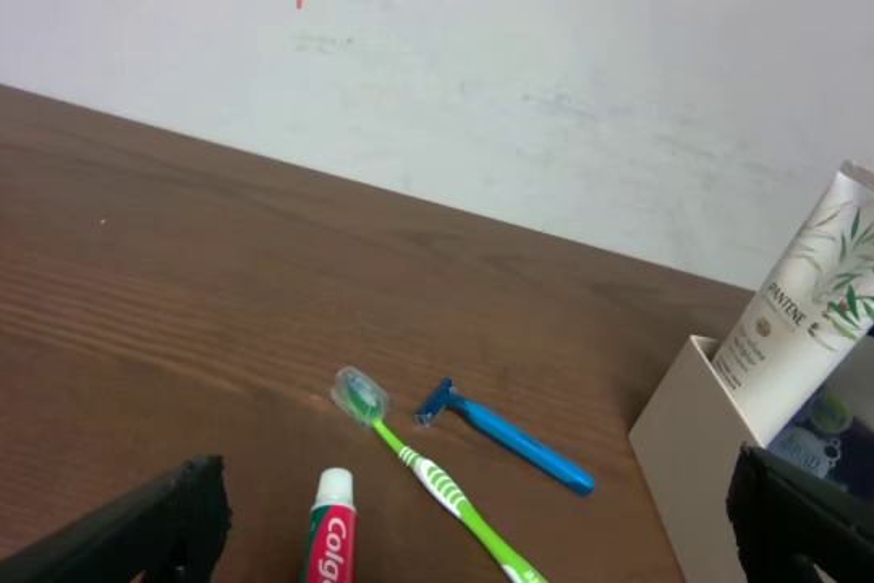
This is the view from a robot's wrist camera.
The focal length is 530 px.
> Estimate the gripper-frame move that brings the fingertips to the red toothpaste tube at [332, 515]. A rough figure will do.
Measured from the fingertips in the gripper's frame, the red toothpaste tube at [332, 515] lies 6 centimeters to the left, 12 centimeters down and 10 centimeters forward.
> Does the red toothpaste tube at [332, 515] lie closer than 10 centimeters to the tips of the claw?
no
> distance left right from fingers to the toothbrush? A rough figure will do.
The TCP must translate sideways to align with the toothbrush, by 7 centimeters to the left.
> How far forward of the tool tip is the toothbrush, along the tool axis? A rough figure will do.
The gripper's remaining advance to be level with the toothbrush is 18 centimeters.
